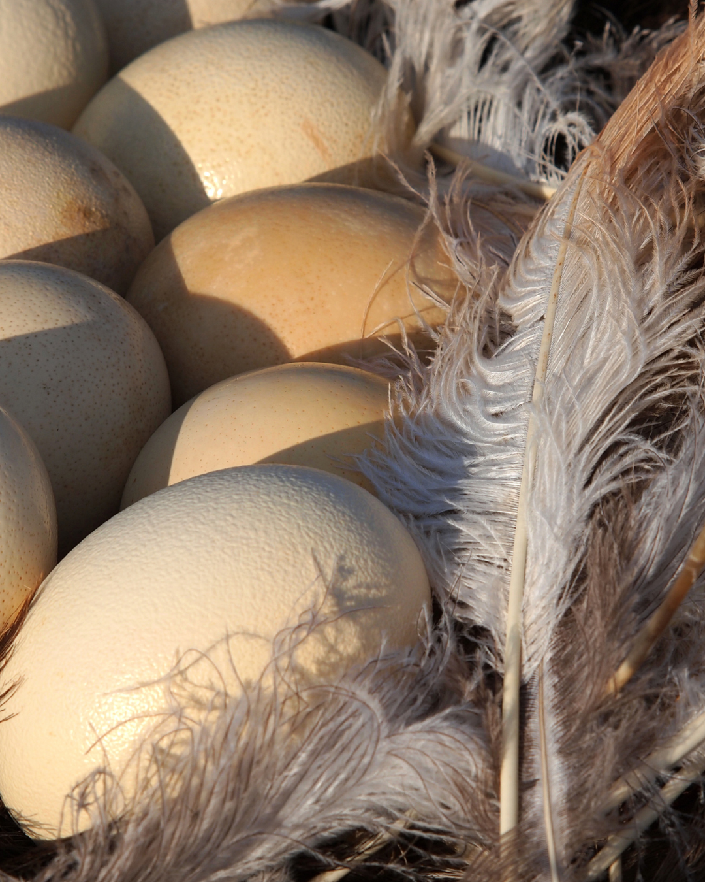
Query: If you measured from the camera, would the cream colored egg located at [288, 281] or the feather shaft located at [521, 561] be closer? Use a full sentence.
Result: Between the cream colored egg located at [288, 281] and the feather shaft located at [521, 561], the one more in the foreground is the feather shaft.
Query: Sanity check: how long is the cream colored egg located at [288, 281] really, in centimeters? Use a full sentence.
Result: The maximum extent of the cream colored egg located at [288, 281] is roughly 14.3cm.
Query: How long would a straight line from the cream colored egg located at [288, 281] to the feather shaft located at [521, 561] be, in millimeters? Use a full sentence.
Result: In the real scene, the cream colored egg located at [288, 281] and the feather shaft located at [521, 561] are separated by 187mm, point to point.
